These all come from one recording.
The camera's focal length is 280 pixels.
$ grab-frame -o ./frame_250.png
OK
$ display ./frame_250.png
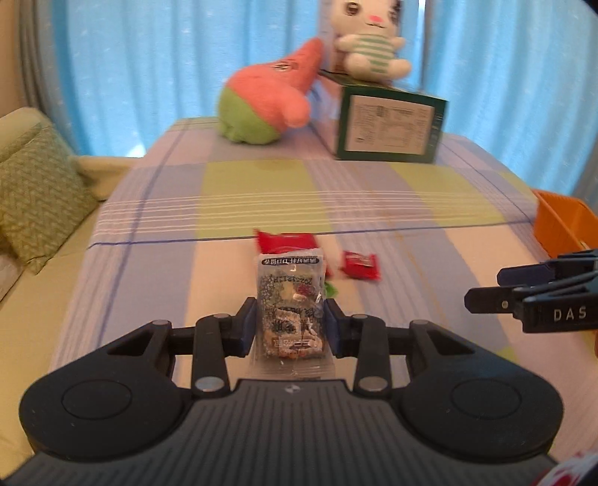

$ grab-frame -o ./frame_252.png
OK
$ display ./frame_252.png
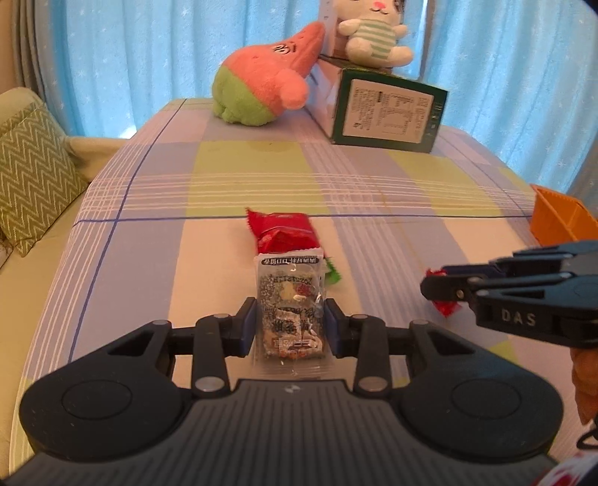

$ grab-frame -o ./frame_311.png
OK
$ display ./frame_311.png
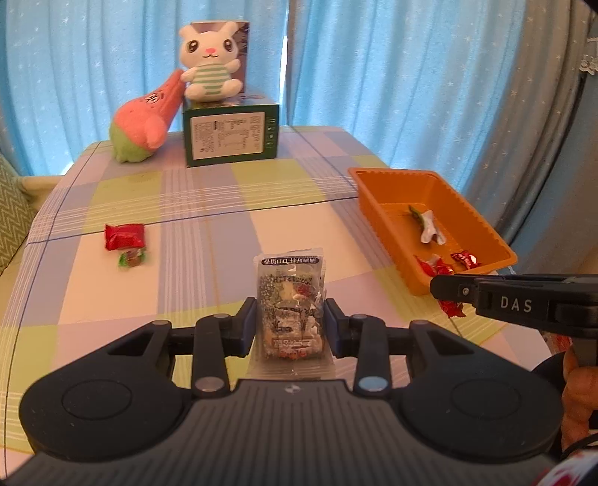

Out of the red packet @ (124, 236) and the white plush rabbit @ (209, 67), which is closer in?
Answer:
The red packet is nearer the lens.
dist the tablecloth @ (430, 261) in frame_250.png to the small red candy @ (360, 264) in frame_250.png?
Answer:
Somewhere around 0.093 metres.
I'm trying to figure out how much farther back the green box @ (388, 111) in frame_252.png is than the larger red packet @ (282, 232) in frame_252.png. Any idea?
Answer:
The green box @ (388, 111) in frame_252.png sits 0.172 metres further back.
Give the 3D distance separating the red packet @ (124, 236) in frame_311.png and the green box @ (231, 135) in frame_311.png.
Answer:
Best guess: 0.309 metres.
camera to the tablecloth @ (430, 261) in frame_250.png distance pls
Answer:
0.276 metres, roughly.
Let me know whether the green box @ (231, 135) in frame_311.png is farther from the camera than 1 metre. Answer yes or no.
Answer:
No.
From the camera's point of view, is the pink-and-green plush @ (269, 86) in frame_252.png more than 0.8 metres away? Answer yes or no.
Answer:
No.
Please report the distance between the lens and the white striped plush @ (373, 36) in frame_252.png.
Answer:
Looks like 0.333 metres.
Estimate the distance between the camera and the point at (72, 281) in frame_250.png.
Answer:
I'd estimate 0.596 metres.
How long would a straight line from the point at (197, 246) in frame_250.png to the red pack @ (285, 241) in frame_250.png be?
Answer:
About 0.095 metres, straight-line.
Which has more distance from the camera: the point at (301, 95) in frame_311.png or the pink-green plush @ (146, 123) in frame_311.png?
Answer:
The point at (301, 95) in frame_311.png, it's more distant.
